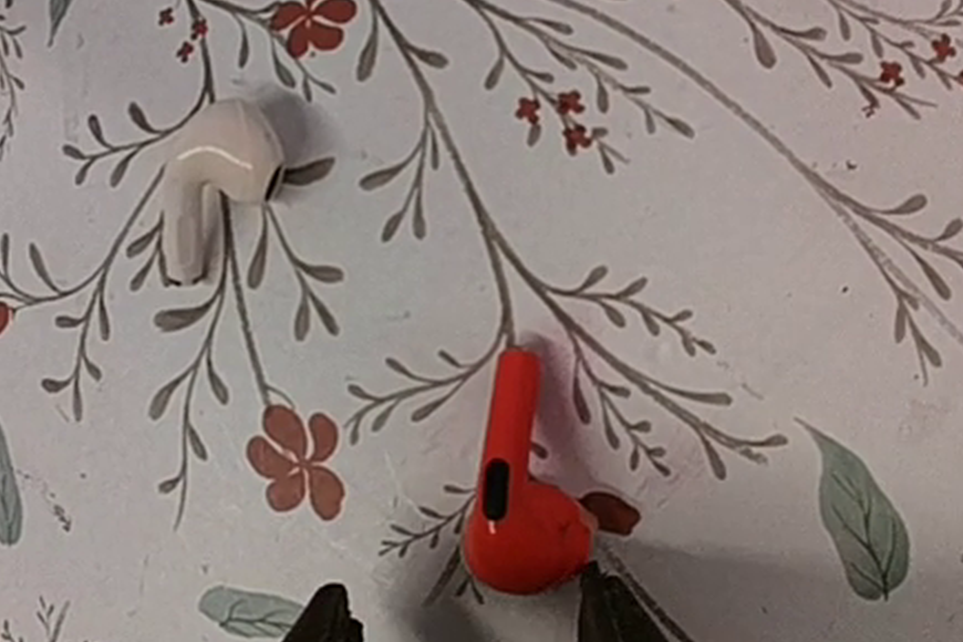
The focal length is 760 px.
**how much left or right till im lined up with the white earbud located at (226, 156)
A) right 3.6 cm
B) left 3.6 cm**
B

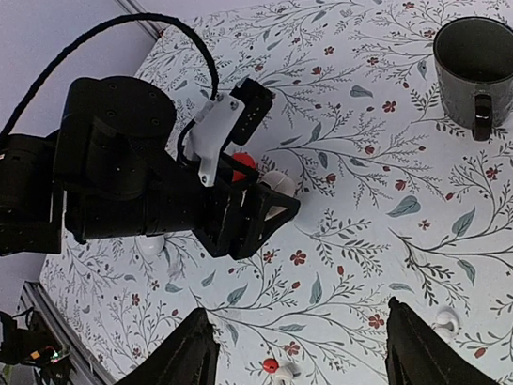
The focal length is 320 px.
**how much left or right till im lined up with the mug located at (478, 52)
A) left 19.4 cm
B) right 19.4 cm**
B

